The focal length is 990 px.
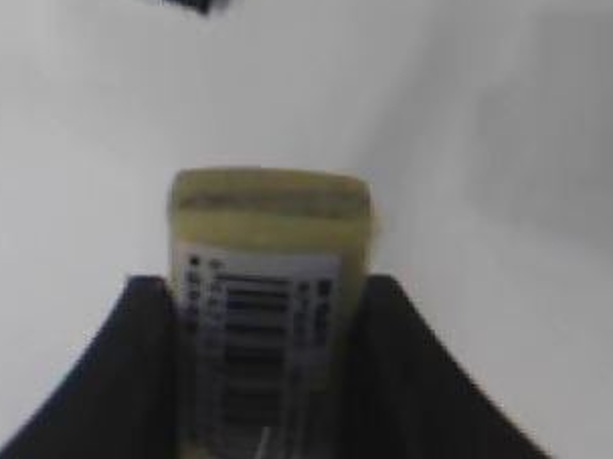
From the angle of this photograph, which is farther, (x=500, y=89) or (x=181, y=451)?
(x=500, y=89)

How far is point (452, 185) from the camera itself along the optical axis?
0.185 metres

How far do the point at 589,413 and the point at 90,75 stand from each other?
0.113 metres

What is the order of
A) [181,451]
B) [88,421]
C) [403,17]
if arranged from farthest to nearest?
[403,17] > [181,451] > [88,421]

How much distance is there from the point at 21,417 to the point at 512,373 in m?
0.095

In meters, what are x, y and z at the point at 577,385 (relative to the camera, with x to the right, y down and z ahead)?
(0.051, 0.029, 0.196)

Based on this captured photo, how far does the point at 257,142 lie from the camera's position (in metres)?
0.183

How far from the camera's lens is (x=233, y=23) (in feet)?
0.580

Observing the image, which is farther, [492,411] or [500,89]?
[500,89]

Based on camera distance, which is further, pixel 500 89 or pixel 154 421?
pixel 500 89

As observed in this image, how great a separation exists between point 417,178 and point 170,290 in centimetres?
8.2

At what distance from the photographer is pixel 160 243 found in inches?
7.45

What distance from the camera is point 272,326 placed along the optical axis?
0.106m

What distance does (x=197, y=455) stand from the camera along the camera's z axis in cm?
11.4

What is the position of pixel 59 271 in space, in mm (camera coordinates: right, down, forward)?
(-47, 8, 191)

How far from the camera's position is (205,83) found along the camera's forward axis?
0.591 ft

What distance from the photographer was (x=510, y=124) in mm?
181

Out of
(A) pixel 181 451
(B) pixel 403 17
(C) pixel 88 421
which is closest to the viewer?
(C) pixel 88 421

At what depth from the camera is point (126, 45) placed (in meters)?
0.178

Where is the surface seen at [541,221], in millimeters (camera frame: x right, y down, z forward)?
(43, -2, 187)

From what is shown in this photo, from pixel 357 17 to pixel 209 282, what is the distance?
8.6 cm

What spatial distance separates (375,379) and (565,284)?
10.4 centimetres
